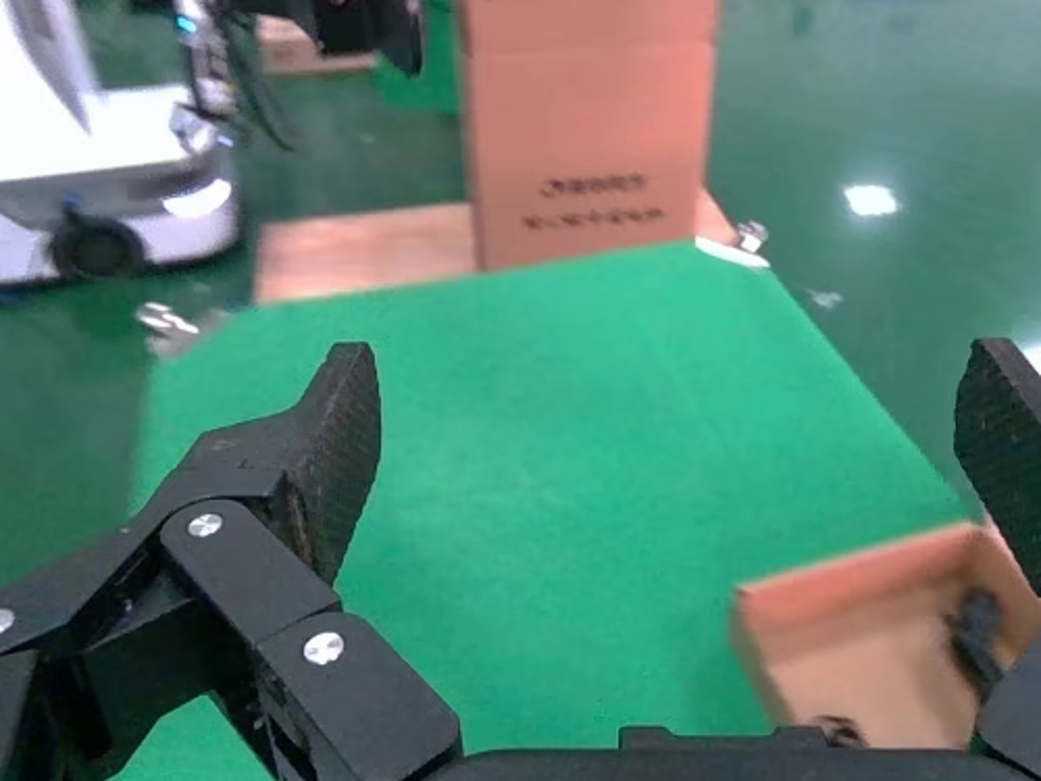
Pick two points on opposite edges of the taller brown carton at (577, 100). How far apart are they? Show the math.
Physical span ≈ 37.6 cm
Opposite edges: (464, 108), (711, 92)
Apparent span = √((711 − 464)² + (108 − 92)²) = 248 px
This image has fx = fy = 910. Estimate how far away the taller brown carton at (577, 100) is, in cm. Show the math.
Distance = focal length × physical span / apparent span = 910 × 37.6 / 248 = 138.0 cm
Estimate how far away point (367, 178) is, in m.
2.36
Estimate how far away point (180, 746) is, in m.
0.51
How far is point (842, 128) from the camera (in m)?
2.42
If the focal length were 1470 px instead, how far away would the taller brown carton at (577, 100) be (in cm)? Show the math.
Distance = focal length × physical span / apparent span = 1470 × 37.6 / 248 = 222.9 cm
